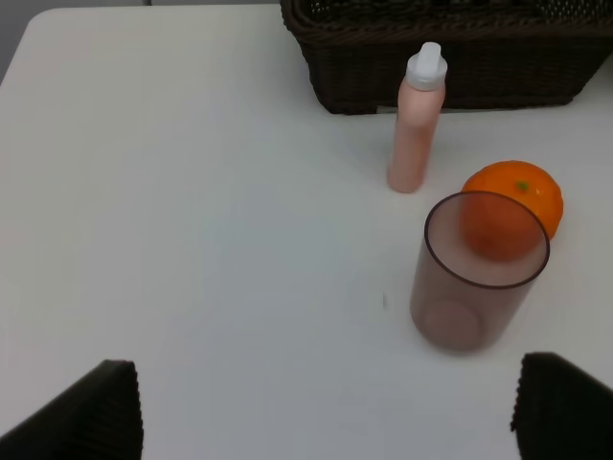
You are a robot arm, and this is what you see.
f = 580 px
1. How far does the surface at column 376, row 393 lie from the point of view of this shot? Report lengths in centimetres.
38.6
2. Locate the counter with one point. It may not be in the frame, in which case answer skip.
column 192, row 192
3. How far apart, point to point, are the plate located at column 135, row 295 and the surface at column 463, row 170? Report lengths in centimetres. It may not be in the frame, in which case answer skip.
skip
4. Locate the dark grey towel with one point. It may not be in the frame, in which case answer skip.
skip
